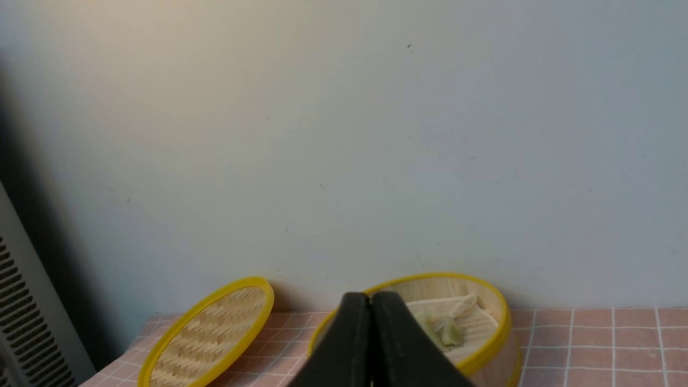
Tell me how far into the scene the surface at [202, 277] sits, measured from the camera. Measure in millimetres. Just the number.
1000
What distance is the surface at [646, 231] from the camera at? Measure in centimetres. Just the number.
59.6
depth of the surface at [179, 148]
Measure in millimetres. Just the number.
881
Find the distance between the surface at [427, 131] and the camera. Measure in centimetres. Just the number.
66.8
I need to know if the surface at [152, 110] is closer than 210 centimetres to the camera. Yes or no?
Yes.
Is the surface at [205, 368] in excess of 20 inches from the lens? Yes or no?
Yes.
